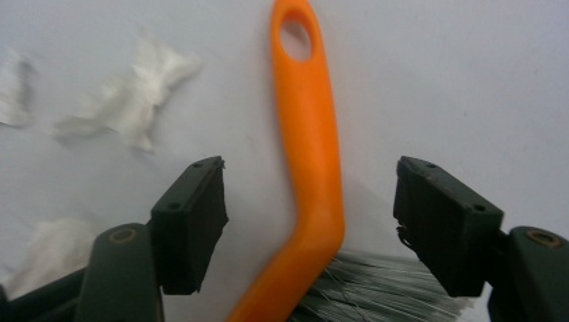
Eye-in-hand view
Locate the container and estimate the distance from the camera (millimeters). I don't see the container anywhere in the frame.
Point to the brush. 310,154
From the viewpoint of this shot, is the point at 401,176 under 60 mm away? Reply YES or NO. NO
